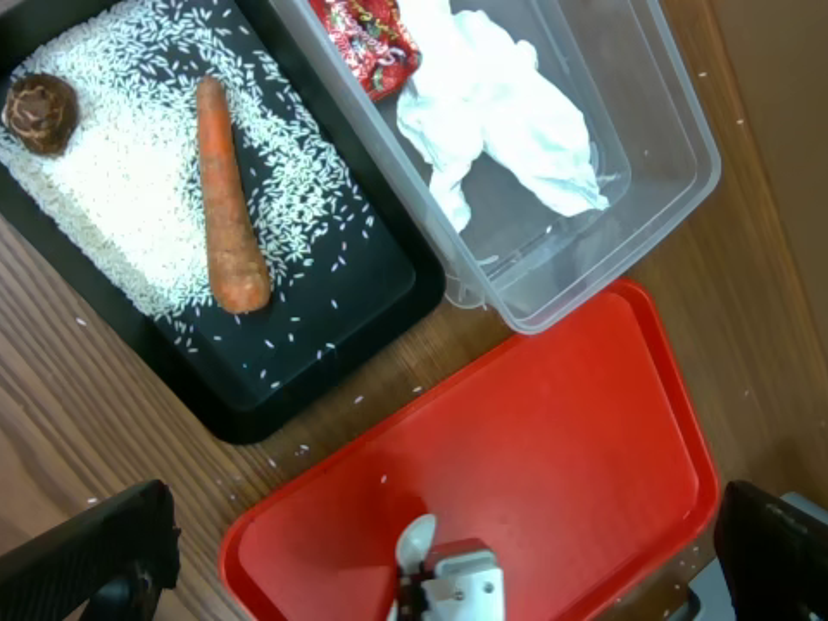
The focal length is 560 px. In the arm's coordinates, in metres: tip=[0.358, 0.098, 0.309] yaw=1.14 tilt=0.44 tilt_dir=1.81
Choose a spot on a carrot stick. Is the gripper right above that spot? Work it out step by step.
Carrot stick: pixel (238, 283)
Spot straight below the gripper: (292, 278)
Offset right in the image ≈ -0.035 m
Offset up in the image ≈ 0.004 m
Image right, in the arm's axes = (cos(yaw), sin(yaw)) = (cos(1.14), sin(1.14)) = (0.418, 0.909)
Image up, in the arm's axes = (-sin(yaw), cos(yaw)) = (-0.909, 0.418)
Move = offset right * image right + offset up * image up = -0.035 * (0.418, 0.909) + 0.004 * (-0.909, 0.418) = (-0.018, -0.030) m
Goal = tip + move = (0.358, 0.098) + (-0.018, -0.030) = (0.340, 0.068) m
Length of the move = sqrt((-0.018)^2 + (-0.030)^2) = 0.035 m
Lined up (within 0.02 m)? 0.035 >= 0.02, so no
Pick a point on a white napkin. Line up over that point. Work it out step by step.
White napkin: pixel (480, 104)
Spot straight below the gripper: (292, 278)
Offset right in the image ≈ 0.124 m
Offset up in the image ≈ 0.118 m
Image right, in the arm's axes = (cos(yaw), sin(yaw)) = (cos(1.14), sin(1.14)) = (0.418, 0.909)
Image up, in the arm's axes = (-sin(yaw), cos(yaw)) = (-0.909, 0.418)
Move = offset right * image right + offset up * image up = 0.124 * (0.418, 0.909) + 0.118 * (-0.909, 0.418) = (-0.055, 0.162) m
Goal = tip + move = (0.358, 0.098) + (-0.055, 0.162) = (0.303, 0.260) m
Length of the move = sqrt((-0.055)^2 + 0.162^2) = 0.171 m
Lined up before moving (within 0.02 m)? 0.171 >= 0.02, so no
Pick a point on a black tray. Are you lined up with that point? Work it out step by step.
Black tray: pixel (385, 290)
Spot straight below the gripper: (292, 278)
Offset right in the image ≈ 0.066 m
Offset up in the image ≈ -0.012 m
Image right, in the arm's axes = (cos(yaw), sin(yaw)) = (cos(1.14), sin(1.14)) = (0.418, 0.909)
Image up, in the arm's axes = (-sin(yaw), cos(yaw)) = (-0.909, 0.418)
Move = offset right * image right + offset up * image up = 0.066 * (0.418, 0.909) + (-0.012) * (-0.909, 0.418) = (0.038, 0.055) m
Goal = tip + move = (0.358, 0.098) + (0.038, 0.055) = (0.396, 0.153) m
Length of the move = sqrt(0.038^2 + 0.055^2) = 0.067 m
Lined up (within 0.02 m)? 0.067 >= 0.02, so no
